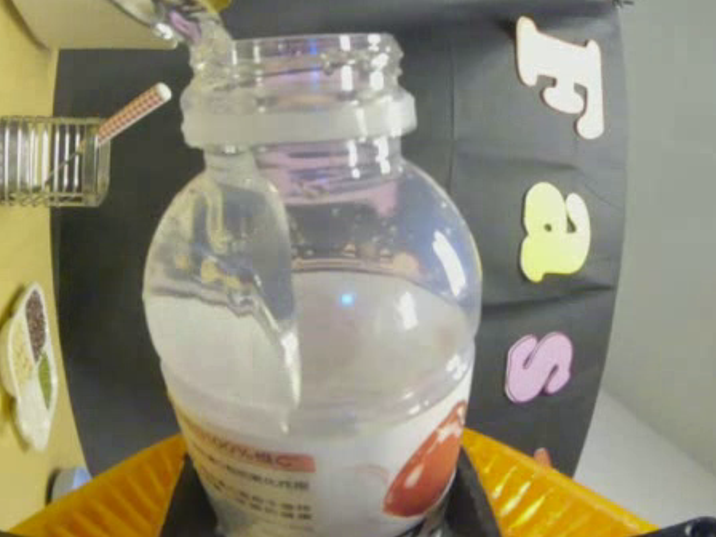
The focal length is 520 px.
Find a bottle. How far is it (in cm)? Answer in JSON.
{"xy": [310, 266], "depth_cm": 8.1}
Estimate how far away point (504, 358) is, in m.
1.121
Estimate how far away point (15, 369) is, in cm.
33.2
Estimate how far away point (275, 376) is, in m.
0.080
